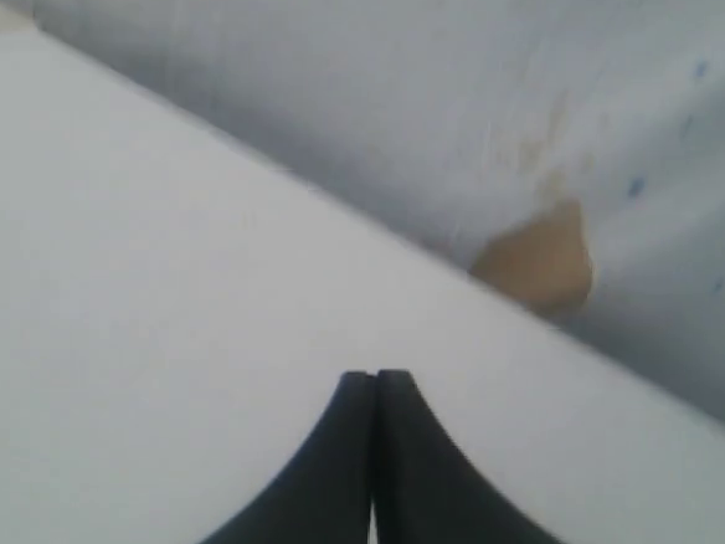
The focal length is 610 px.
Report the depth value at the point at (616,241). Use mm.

591

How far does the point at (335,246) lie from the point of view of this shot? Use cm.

62.5

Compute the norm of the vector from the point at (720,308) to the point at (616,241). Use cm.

11.2

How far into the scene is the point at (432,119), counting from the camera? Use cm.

60.7

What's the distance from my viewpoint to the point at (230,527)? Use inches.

2.7

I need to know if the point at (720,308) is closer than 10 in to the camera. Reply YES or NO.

NO

